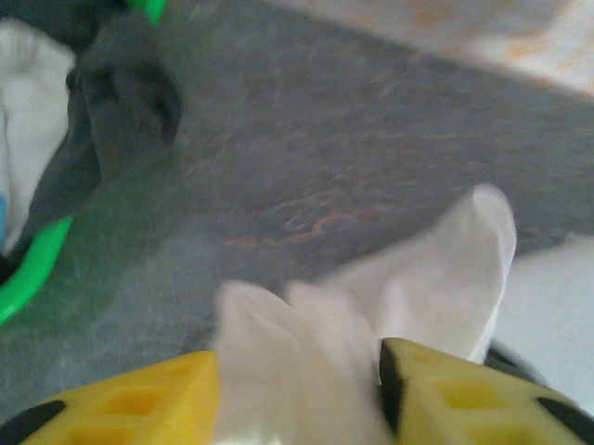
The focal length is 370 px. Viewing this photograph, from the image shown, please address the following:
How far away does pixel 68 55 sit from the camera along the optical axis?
0.294 metres

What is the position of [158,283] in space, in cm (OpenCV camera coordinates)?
(-12.4, 5.5, 33.7)

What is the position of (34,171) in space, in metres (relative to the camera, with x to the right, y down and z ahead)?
(-0.189, -0.038, 0.265)

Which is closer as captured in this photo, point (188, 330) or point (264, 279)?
point (188, 330)

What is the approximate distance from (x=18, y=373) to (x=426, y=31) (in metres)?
0.584

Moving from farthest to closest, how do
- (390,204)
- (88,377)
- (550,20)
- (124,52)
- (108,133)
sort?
(550,20), (390,204), (88,377), (124,52), (108,133)

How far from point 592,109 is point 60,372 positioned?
2.402ft

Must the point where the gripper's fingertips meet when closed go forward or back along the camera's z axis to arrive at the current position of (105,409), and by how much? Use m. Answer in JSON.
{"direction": "back", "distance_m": 0.025}

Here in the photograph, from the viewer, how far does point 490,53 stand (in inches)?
19.65

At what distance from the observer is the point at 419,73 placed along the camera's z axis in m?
0.475

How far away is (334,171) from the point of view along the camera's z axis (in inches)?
16.09

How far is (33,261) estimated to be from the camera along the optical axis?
23.9cm

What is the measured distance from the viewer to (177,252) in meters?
0.348

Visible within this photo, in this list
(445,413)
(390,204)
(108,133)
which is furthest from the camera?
(390,204)

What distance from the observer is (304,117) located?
419 mm

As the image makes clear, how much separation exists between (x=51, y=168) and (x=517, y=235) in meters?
0.482

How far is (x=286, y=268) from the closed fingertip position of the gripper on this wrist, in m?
0.274

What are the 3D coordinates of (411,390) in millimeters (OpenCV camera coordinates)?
(23, 32, 70)

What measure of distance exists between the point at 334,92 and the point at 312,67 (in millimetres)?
41

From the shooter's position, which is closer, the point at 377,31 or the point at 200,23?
the point at 200,23

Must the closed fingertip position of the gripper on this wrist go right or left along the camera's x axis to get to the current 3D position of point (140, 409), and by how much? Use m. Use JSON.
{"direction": "left", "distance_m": 0.032}

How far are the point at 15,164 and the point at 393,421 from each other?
0.308 m

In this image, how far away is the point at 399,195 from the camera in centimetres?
41.9

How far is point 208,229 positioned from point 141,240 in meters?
0.063

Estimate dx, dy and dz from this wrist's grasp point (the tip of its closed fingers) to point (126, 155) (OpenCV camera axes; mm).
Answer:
(-110, -80, 146)

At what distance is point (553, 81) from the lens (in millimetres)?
523
